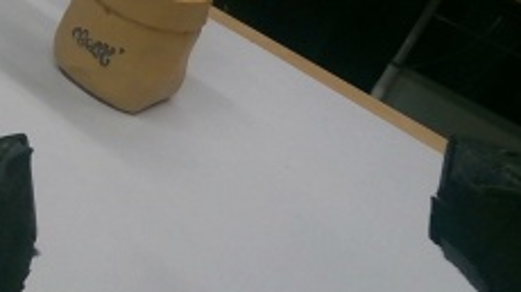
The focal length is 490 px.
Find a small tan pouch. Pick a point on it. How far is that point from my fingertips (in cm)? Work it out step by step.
Where the fingertips would meet: at (230, 155), depth ≈ 11.2 cm
Small tan pouch: at (127, 32), depth ≈ 27.4 cm
Ahead = object depth - fingertip depth = 27.4 - 11.2 = 16.2 cm
Right of the fingertips ≈ -4.4 cm
Down from the fingertips ≈ -5.9 cm
Distance = sqrt(ahead^2 + right^2 + down^2) = sqrt(16.2^2 + (-4.4)^2 + (-5.9)^2) = 17.8 cm
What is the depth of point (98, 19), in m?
0.278
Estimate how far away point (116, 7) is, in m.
0.269
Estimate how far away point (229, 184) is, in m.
0.277
